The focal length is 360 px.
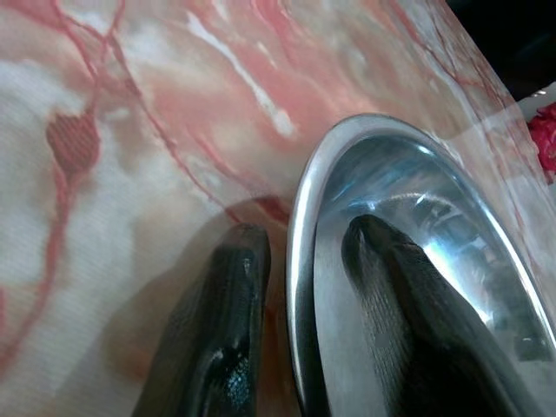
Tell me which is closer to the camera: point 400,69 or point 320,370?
point 320,370

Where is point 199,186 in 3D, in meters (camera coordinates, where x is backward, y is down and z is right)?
(-0.128, -0.009, -0.030)

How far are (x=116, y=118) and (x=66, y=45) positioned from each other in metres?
0.03

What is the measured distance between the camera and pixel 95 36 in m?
0.13

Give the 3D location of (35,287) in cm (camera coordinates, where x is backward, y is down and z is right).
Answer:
(-8.4, 1.8, -5.9)

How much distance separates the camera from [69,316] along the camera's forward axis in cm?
8.5

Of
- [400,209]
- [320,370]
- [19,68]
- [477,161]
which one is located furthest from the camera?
[477,161]

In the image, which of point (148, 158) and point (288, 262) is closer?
point (288, 262)

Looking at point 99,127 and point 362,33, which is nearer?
point 99,127

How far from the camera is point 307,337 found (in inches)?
2.87

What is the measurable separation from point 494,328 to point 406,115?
17.7cm

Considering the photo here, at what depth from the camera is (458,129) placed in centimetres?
37.5

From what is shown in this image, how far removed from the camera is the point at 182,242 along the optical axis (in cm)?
11.3

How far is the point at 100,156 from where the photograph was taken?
10.9cm

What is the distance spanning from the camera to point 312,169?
0.11 metres

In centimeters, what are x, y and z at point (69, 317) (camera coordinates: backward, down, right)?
(-8.5, 2.6, -5.2)

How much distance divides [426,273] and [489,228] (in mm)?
143

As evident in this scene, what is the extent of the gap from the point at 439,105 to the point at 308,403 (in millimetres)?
368

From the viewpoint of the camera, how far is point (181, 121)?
136 mm

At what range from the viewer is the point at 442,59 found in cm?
46.2

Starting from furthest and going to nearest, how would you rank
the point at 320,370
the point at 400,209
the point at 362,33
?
the point at 362,33 → the point at 400,209 → the point at 320,370

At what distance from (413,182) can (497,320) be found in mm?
90

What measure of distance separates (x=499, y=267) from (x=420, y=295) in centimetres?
15.3
